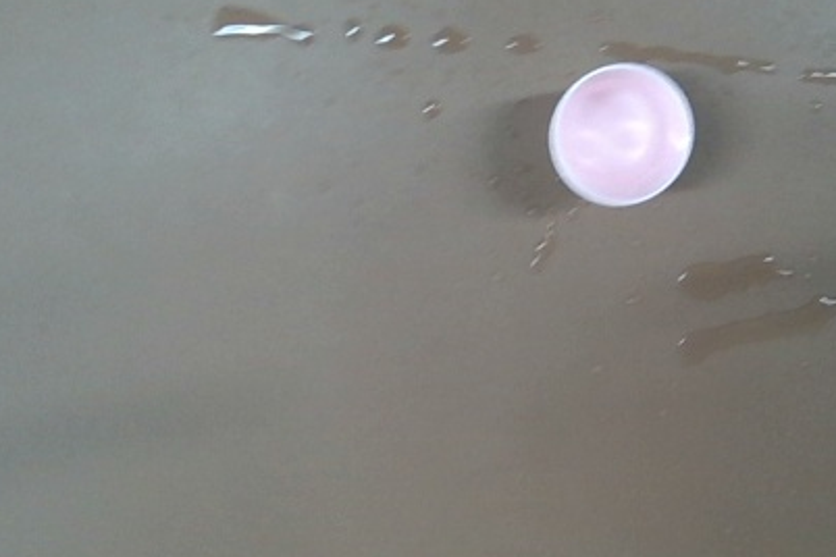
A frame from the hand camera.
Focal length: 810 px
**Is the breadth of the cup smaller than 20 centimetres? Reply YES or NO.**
YES.

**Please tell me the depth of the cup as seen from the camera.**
49.0 centimetres.

